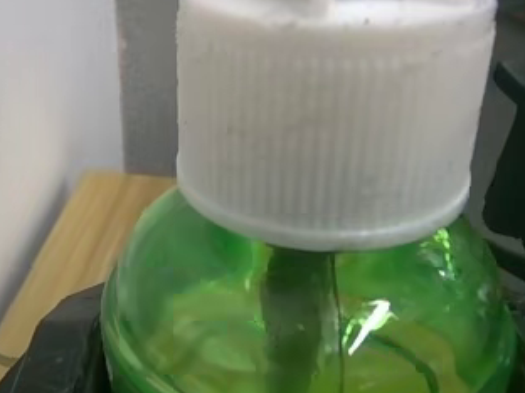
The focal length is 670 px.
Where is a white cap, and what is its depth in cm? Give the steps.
Pixel: (337, 12)
Opposite edges: (179, 43), (492, 43)
Apparent size = 492 − 179 = 313 px
True size ≈ 2.6 cm
Depth = focal length × true size ÷ apparent size = 670 × 2.6 ÷ 313 = 5.6 cm
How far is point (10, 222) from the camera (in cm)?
44.7
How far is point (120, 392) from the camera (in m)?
0.07
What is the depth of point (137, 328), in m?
0.07
